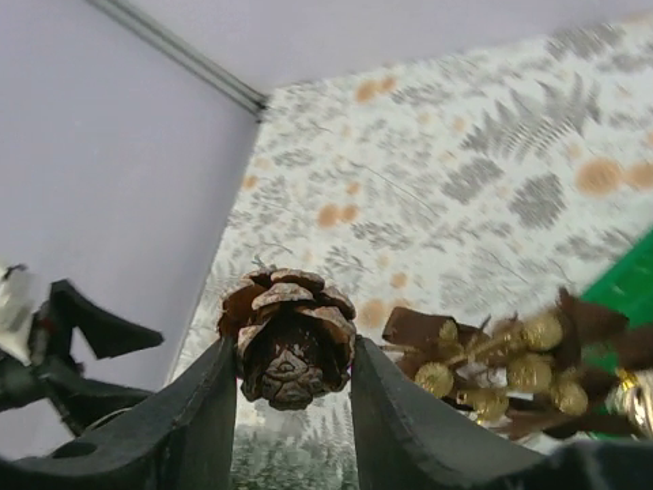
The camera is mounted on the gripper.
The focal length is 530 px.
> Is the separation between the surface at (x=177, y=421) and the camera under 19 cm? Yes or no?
Yes
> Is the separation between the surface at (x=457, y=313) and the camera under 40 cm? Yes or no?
No
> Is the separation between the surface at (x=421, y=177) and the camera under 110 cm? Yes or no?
Yes
